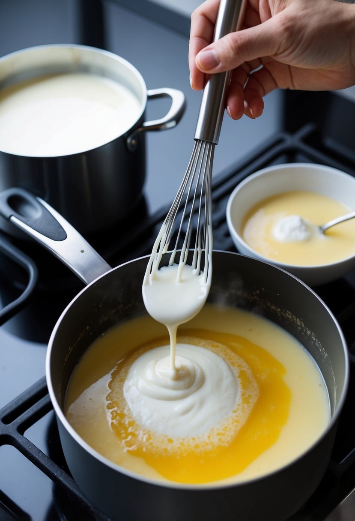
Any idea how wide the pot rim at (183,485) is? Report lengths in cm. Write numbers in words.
Eighteen centimetres.
